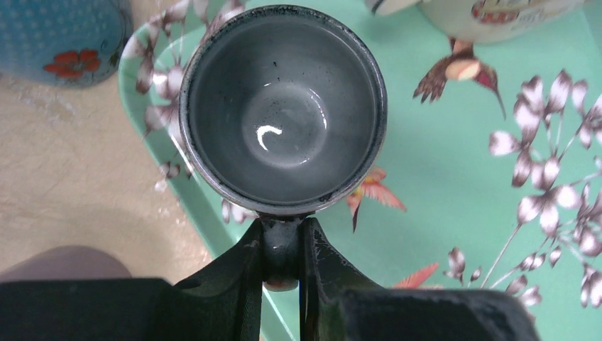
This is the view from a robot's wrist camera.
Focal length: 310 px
Prompt: If the cream mug located at (x=475, y=20) were perfectly sharp in this shot, would any blur on the glossy blue-grey ceramic mug located at (x=282, y=95) come from it being behind the focus or in front of the focus?
Response: In front of the focus

Prompt: Making a collage where they overlap and the real depth order is kept, which of the cream mug located at (x=475, y=20) or the glossy blue-grey ceramic mug located at (x=282, y=95) goes behind?
Response: The cream mug

Prompt: Reading the image from its left edge, does the cream mug located at (x=475, y=20) come later than the glossy blue-grey ceramic mug located at (x=282, y=95)?
Response: Yes

Prompt: Would a small pan to the left move the tray located at (x=485, y=222) closer to the edge of the picture?
Response: Yes

Prompt: Which way would a fan aimed from the glossy blue-grey ceramic mug located at (x=282, y=95) at the cream mug located at (x=475, y=20) push the air, left or right as seen by the camera?
Response: Right

